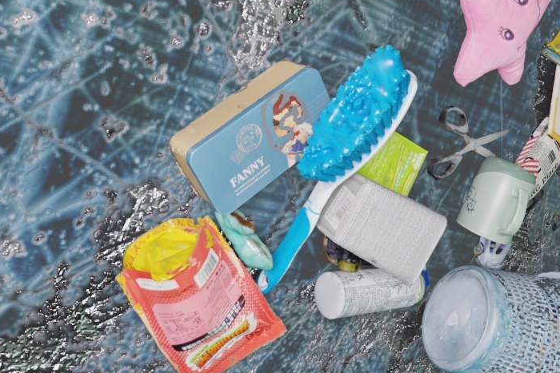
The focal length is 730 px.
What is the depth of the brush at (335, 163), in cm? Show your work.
Opposite edges: (414, 73), (258, 287)
Actual size parallel to the image plane ~ 28.5 cm
Size in pixels = sqrt((414 - 258)**2 + (287 - 73)**2) = 265 px
Distance = focal length * actual size / size in pixels = 730 * 28.5 / 265 = 78.5 cm
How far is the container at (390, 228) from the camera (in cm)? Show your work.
Opposite edges: (329, 199), (431, 254)
Actual size parallel to the image plane ~ 13.4 cm
Size in pixels = sqrt((431 - 329)**2 + (254 - 199)**2) = 116 px
Distance = focal length * actual size / size in pixels = 730 * 13.4 / 116 = 84.3 cm
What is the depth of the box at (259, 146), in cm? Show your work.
Opposite edges: (189, 181), (325, 85)
Actual size parallel to the image plane ~ 17.3 cm
Size in pixels = sqrt((325 - 189)**2 + (181 - 85)**2) = 166 px
Distance = focal length * actual size / size in pixels = 730 * 17.3 / 166 = 76.1 cm
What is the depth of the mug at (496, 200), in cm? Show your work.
Opposite edges: (512, 163), (481, 237)
Actual size parallel to the image plane ~ 11.2 cm
Size in pixels = sqrt((512 - 481)**2 + (237 - 163)**2) = 80 px
Distance = focal length * actual size / size in pixels = 730 * 11.2 / 80 = 102.2 cm
